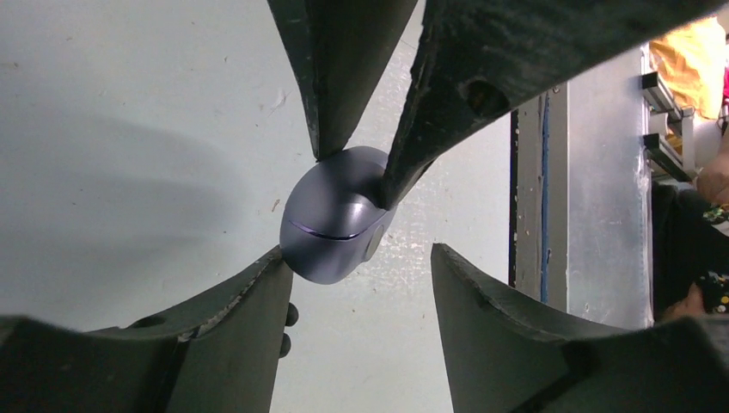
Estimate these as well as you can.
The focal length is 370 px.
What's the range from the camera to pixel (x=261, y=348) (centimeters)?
approx. 10.1 centimeters
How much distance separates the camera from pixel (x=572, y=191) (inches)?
approx. 17.5 inches
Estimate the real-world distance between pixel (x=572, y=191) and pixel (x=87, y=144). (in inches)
approx. 18.5 inches
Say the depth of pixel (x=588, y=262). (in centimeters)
approx. 47.3 centimeters
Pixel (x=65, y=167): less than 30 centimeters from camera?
yes
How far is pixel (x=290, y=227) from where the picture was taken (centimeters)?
approx. 11.8 centimeters
